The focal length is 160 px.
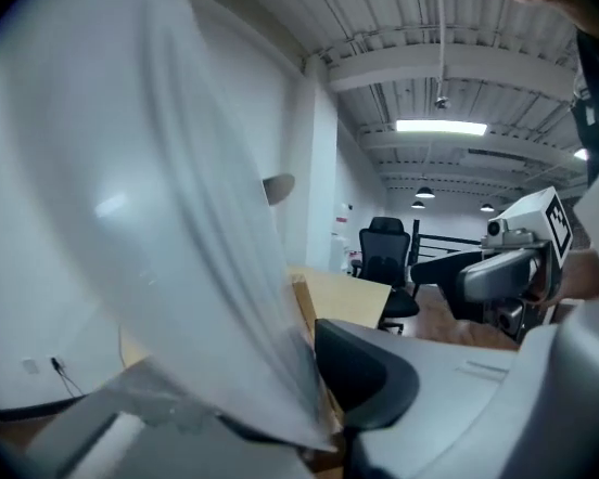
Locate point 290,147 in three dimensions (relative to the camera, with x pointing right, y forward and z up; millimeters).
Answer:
(-89, 1434, 870)

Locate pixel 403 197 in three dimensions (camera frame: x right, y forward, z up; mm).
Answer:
(3162, 4446, 1276)

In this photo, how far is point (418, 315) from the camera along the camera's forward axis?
1.643 m

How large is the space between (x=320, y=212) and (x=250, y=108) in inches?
42.54

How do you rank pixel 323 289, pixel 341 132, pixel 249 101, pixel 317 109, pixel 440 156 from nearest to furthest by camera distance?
1. pixel 323 289
2. pixel 249 101
3. pixel 317 109
4. pixel 341 132
5. pixel 440 156

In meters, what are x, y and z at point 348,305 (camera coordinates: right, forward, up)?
(0.190, 0.595, -0.254)

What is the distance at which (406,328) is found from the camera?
1.425m

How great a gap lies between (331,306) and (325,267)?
1.212 meters

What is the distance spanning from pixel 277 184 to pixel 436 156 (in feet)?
14.667

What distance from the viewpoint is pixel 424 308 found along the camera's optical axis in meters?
1.809

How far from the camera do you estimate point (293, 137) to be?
1421mm

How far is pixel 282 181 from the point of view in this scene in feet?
1.869

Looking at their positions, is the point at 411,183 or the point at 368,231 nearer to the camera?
the point at 368,231

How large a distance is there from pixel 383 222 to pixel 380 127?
88.47 inches

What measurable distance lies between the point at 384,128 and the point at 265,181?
10.297 feet

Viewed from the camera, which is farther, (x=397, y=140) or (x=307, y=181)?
(x=397, y=140)

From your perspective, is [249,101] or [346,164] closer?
[249,101]

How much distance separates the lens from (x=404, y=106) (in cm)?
179.5

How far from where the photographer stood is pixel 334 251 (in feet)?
6.571

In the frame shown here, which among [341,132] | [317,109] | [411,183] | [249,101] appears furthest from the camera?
[411,183]

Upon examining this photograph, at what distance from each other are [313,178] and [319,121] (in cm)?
59.1

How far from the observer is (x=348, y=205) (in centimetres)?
283.8

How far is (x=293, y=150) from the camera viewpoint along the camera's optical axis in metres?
1.433
